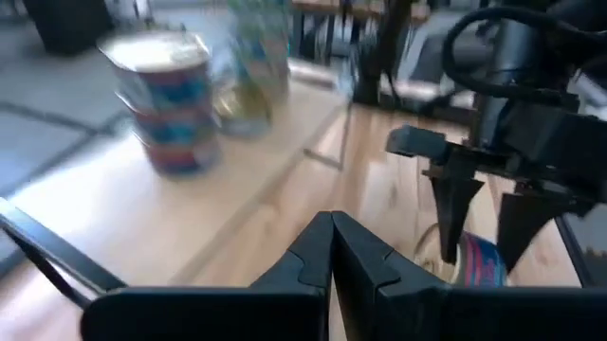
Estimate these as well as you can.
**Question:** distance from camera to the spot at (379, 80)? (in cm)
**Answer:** 71.3

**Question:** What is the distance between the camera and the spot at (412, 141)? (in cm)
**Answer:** 22.1

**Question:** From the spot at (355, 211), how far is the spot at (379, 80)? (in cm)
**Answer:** 36.1

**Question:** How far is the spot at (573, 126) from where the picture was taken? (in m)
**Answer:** 0.173

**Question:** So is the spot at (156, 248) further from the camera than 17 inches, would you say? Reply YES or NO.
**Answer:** NO

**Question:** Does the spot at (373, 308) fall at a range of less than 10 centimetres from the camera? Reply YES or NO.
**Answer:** YES

